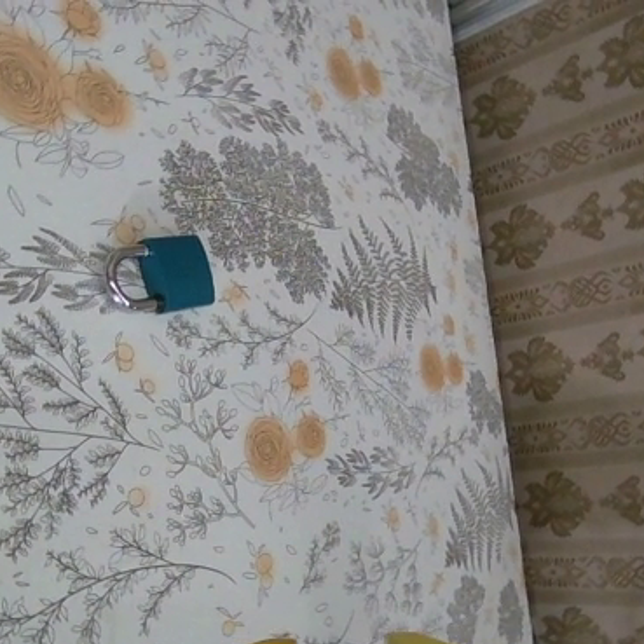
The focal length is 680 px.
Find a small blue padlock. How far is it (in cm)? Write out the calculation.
Pixel: (175, 271)
Edges: (153, 237), (164, 312)
Span in the image = sqrt((164 - 153)**2 + (312 - 237)**2) = 76 px
Actual span ~ 3.7 cm
Distance = focal length * actual span / span in the image = 680 * 3.7 / 76 = 33.1 cm
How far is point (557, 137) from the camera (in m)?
0.688
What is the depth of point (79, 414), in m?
0.304
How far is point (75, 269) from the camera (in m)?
0.311
